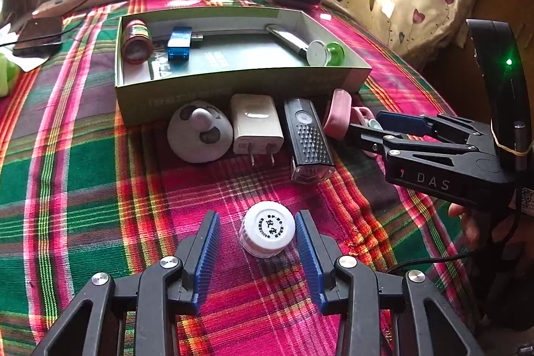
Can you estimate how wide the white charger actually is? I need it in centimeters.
3.1 centimetres

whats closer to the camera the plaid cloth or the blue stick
The plaid cloth

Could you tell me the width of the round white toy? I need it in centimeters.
4.1 centimetres

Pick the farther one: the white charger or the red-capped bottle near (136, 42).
The red-capped bottle

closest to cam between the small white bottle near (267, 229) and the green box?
The small white bottle

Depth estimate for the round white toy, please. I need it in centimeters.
14.0 centimetres

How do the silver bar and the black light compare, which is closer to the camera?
The black light

